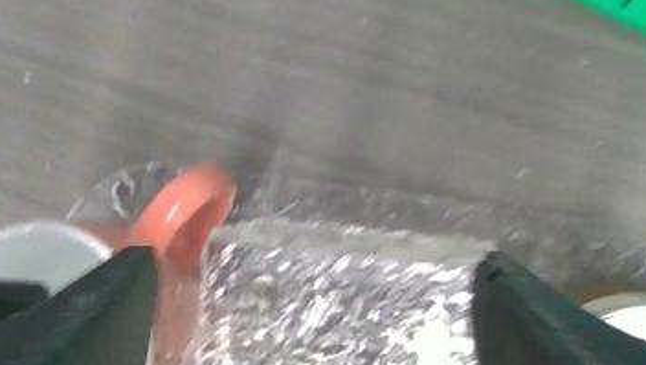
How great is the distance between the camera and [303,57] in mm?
363

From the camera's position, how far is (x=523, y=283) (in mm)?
121

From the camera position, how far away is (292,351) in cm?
27.6

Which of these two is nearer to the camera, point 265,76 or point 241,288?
point 241,288

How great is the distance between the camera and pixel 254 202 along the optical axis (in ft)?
1.207

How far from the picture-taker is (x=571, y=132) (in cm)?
33.8

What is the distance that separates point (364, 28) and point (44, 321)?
273mm

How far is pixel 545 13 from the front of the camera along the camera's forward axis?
340 millimetres

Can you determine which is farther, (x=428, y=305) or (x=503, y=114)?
(x=503, y=114)

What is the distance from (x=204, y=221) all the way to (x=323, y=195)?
0.257ft

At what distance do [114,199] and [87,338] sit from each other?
28.3 centimetres

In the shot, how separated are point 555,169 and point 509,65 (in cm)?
4.9

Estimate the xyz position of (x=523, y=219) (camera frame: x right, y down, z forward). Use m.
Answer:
(0.087, 0.016, 0.342)

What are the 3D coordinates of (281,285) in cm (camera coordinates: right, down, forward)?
(-1.4, 3.6, 27.7)

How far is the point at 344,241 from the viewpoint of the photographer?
0.981ft

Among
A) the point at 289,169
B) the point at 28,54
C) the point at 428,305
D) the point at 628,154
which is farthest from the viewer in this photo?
the point at 28,54

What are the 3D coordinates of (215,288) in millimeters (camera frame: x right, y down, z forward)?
(-38, 38, 284)

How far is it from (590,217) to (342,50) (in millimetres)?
130

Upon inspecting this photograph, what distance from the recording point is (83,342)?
0.107 metres

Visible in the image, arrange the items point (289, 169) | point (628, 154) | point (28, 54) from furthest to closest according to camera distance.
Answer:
point (28, 54) → point (289, 169) → point (628, 154)

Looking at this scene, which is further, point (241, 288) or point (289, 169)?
point (289, 169)

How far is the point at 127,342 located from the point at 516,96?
251 millimetres

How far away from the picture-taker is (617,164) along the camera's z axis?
0.335 m
